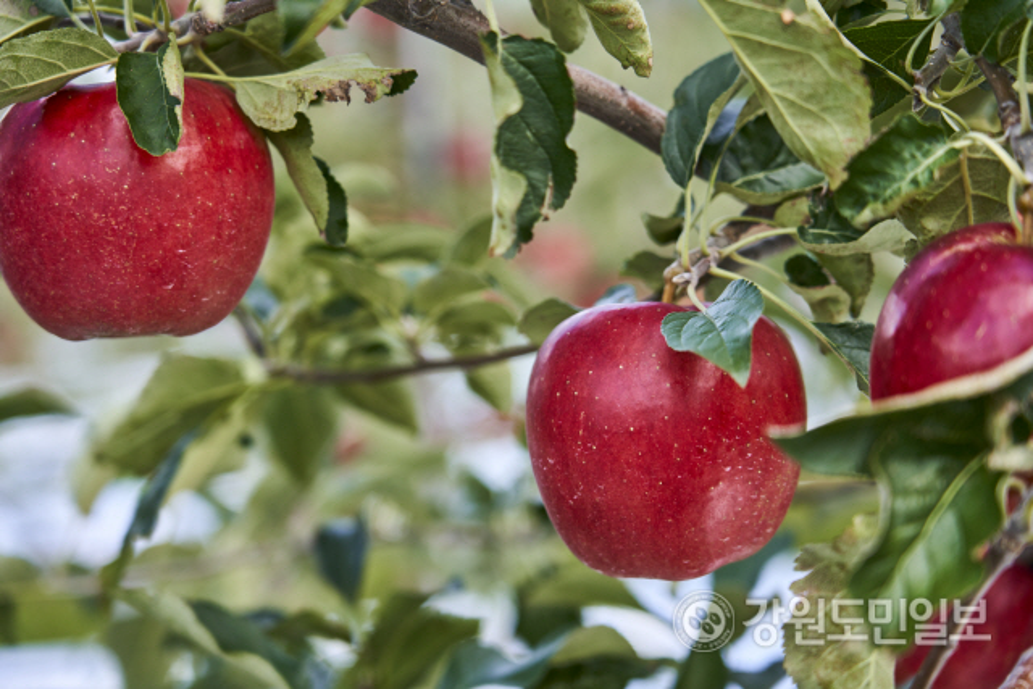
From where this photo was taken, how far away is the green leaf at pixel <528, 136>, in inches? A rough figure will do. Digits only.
16
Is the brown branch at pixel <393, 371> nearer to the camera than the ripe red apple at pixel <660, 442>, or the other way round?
ripe red apple
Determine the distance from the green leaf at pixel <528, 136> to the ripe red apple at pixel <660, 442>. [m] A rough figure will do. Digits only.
0.10
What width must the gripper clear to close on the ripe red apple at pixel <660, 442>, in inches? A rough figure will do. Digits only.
4
